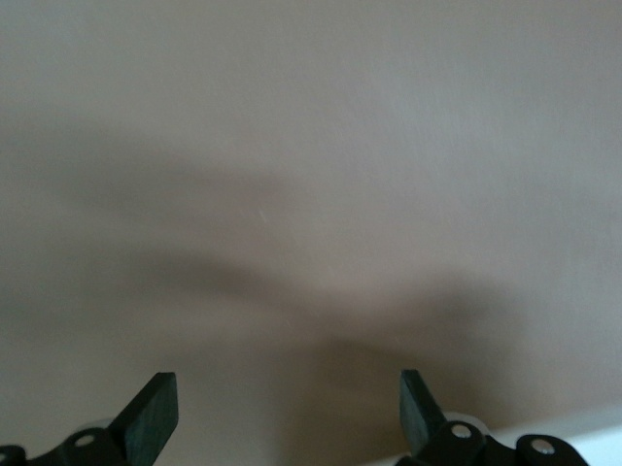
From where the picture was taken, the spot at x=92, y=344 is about 27.9 cm away.
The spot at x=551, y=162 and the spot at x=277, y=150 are 19.4 cm apart.
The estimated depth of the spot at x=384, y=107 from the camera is 25.0 cm.
